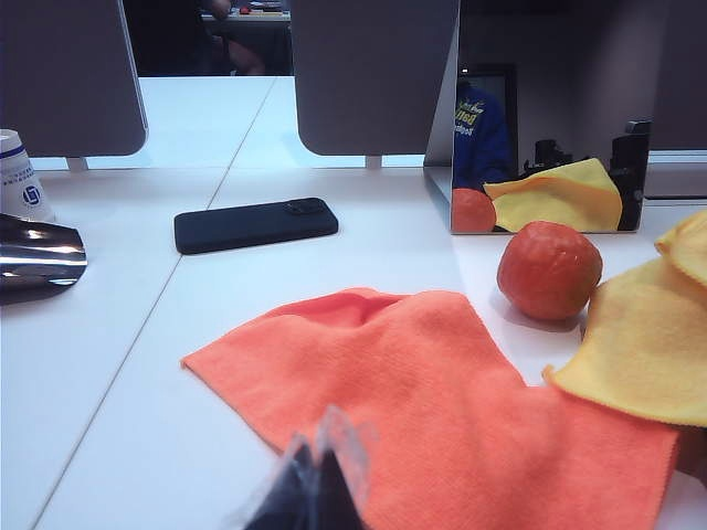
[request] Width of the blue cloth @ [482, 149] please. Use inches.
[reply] Roughly 2.1 inches.
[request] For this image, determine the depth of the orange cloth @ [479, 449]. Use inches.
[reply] Around 9.3 inches.
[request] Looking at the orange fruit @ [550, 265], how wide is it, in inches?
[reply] 2.6 inches or so.
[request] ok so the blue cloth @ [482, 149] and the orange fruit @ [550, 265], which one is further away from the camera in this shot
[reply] The blue cloth is further away.
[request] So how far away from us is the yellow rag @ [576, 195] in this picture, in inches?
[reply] I'd estimate 20.2 inches.
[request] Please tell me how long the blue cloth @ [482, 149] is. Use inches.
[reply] Maybe 3.7 inches.
